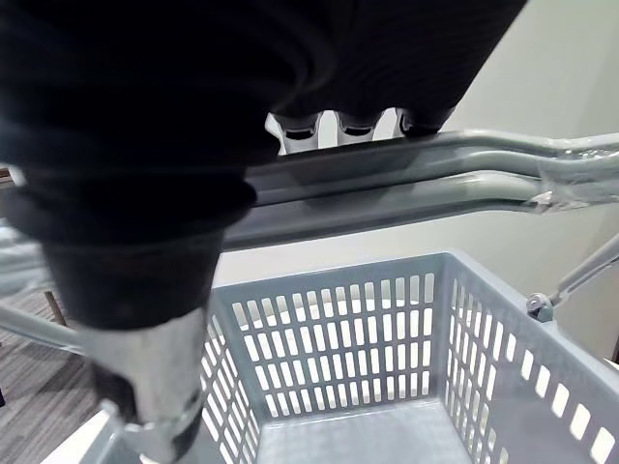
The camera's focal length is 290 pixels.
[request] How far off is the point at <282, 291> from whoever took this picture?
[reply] 30.0 cm
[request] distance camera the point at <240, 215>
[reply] 6.0 cm
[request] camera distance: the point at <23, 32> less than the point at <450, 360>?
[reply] Yes
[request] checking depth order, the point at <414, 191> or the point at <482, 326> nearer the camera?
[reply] The point at <414, 191>
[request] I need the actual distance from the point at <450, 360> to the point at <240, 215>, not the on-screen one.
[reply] 33.1 cm
